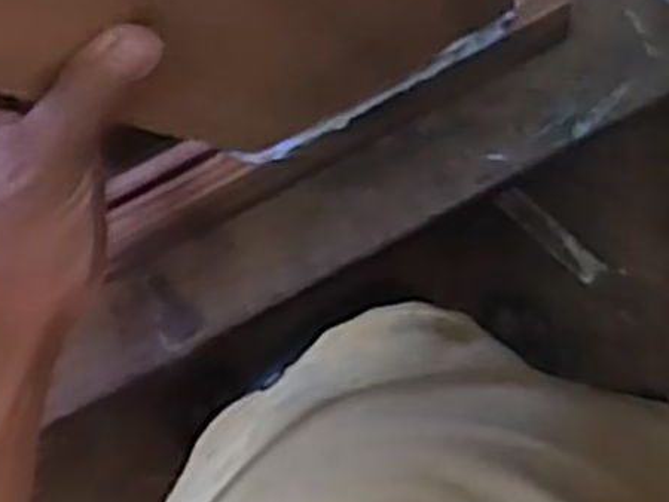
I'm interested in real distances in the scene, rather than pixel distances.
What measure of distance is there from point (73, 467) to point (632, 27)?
933 millimetres

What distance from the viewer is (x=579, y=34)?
67.2 centimetres

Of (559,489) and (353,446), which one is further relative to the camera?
(353,446)

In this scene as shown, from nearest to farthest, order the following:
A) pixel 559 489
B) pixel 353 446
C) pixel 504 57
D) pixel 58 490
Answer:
1. pixel 559 489
2. pixel 353 446
3. pixel 504 57
4. pixel 58 490

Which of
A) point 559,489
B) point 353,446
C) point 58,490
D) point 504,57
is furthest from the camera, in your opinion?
point 58,490

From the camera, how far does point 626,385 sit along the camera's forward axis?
1390 mm

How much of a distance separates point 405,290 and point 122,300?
69.0 centimetres

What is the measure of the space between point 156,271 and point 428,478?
42.5 centimetres

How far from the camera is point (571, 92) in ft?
2.213

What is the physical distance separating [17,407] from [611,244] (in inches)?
42.13

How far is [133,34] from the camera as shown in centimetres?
34.4

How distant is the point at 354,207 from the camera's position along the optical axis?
2.281 ft

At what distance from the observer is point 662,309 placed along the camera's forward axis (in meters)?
1.346

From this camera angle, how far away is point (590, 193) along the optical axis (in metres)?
1.341

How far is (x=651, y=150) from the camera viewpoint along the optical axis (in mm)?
1309

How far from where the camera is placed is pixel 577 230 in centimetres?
136.2

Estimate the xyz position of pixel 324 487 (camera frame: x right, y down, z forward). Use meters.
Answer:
(-0.002, 0.075, 0.343)

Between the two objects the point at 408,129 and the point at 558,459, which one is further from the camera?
the point at 408,129

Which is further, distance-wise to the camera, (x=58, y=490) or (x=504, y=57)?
(x=58, y=490)

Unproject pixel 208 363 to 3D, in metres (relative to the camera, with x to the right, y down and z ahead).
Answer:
(-0.149, 0.134, 1.324)

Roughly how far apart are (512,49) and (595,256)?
2.512 ft

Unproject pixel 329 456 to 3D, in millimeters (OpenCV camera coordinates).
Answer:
(0, 69, 364)

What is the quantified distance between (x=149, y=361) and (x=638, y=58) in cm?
38.3
